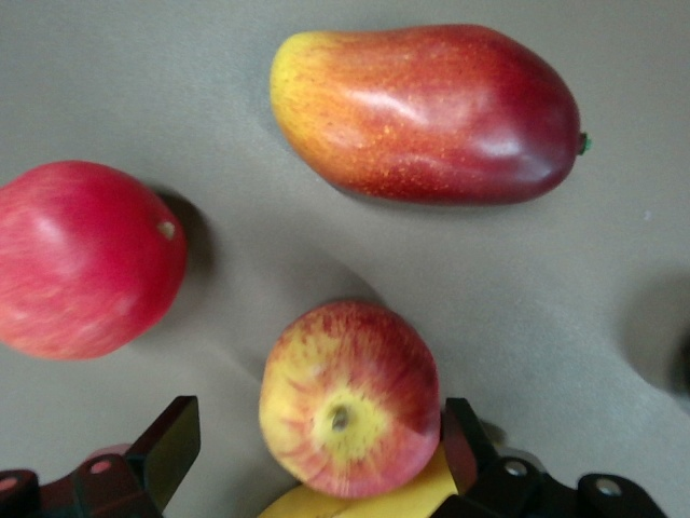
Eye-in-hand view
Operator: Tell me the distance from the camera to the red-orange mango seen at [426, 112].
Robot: Around 142mm
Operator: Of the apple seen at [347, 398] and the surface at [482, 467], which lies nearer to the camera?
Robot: The surface at [482, 467]
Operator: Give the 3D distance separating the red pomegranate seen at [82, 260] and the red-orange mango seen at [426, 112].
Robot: Around 126mm
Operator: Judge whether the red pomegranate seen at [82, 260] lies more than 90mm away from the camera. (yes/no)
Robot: Yes
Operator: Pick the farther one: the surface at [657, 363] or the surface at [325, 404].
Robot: The surface at [657, 363]
